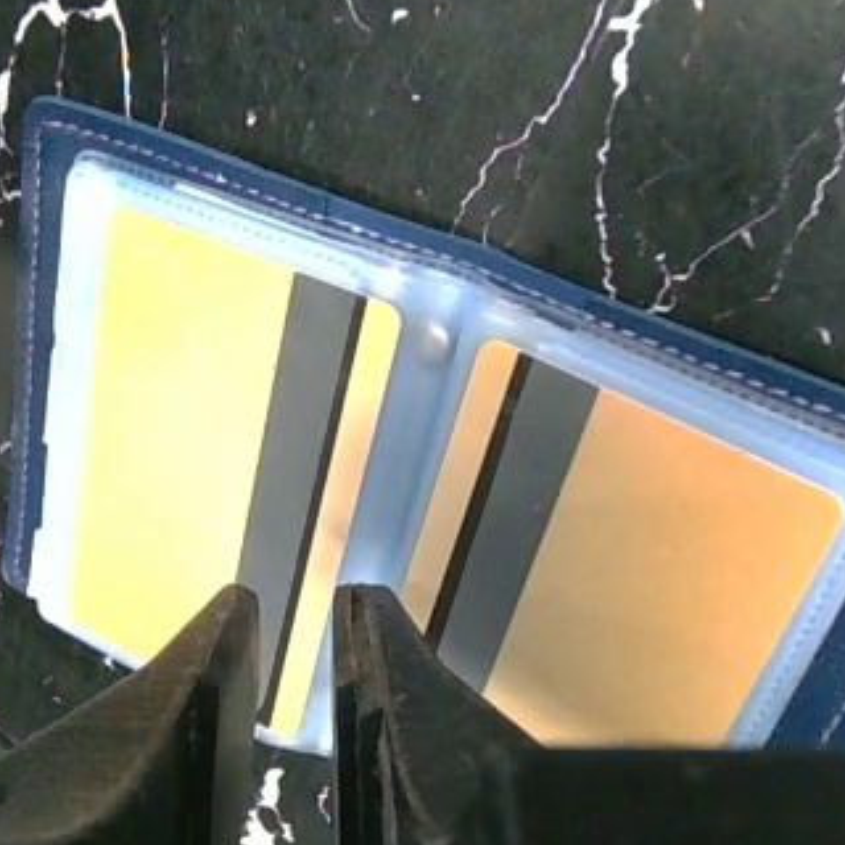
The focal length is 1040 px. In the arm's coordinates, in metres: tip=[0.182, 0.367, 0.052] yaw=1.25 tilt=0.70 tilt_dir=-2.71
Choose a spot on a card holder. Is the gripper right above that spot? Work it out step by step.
Card holder: at (656, 534)
Where the gripper would land: (371, 539)
Error right in the image ~ 0.045 m
Error up in the image ~ 0.012 m
Image right, in the arm's axes = (cos(yaw), sin(yaw)) = (cos(1.25), sin(1.25)) = (0.315, 0.949)
Image up, in the arm's axes = (-sin(yaw), cos(yaw)) = (-0.949, 0.315)
Move = error right * image right + error up * image up = 0.045 * (0.315, 0.949) + 0.012 * (-0.949, 0.315) = (0.003, 0.046) m
Target = tip + move = (0.182, 0.367) + (0.003, 0.046) = (0.185, 0.413) m
Length of the move = sqrt(0.003**2 + 0.046**2) = 0.046 m
Lined up (within 0.02 m)? 0.046 >= 0.02, so no
